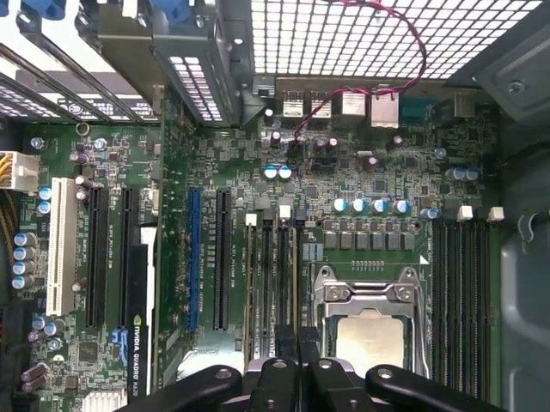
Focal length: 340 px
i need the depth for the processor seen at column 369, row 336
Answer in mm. 217 mm, roughly.
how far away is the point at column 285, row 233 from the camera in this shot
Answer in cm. It's roughly 22.3 cm from the lens.
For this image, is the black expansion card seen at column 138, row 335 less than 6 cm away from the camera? No.
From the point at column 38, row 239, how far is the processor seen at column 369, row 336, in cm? About 22.4 cm.
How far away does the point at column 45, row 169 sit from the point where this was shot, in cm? Its depth is about 22.4 cm.
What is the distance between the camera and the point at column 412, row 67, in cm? Looks like 18.2 cm.
